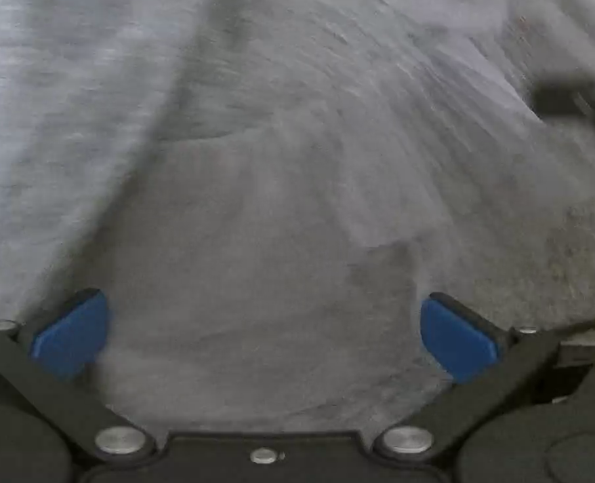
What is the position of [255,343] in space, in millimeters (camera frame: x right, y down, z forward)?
(-13, 33, 154)

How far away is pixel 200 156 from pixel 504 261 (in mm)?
121

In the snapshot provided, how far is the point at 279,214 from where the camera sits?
0.166 meters

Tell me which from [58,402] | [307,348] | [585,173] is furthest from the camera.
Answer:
[585,173]

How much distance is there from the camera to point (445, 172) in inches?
7.11

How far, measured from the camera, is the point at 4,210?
0.150 m

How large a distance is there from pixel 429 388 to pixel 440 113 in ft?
0.352

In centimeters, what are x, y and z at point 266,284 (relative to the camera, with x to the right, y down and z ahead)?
(-1.0, 1.4, 15.9)

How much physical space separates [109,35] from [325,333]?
0.142 metres

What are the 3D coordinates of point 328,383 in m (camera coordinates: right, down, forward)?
(0.011, 0.047, 0.154)

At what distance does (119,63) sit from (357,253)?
116 millimetres

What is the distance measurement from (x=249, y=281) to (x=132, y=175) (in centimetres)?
5.5

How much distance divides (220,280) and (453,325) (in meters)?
0.077

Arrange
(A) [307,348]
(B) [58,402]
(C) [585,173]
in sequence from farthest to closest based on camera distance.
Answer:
1. (C) [585,173]
2. (A) [307,348]
3. (B) [58,402]

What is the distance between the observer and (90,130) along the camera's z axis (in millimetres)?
162

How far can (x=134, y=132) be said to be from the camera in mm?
164

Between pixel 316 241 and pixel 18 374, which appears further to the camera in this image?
pixel 316 241

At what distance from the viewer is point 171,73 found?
0.565 ft

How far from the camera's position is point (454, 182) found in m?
0.180

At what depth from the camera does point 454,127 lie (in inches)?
7.32

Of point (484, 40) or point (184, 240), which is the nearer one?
point (184, 240)

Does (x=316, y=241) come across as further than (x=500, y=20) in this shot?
No

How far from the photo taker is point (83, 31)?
0.172 metres
